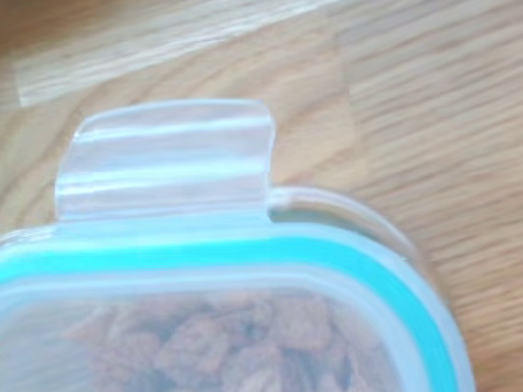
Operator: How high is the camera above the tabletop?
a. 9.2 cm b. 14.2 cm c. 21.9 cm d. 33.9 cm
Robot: c
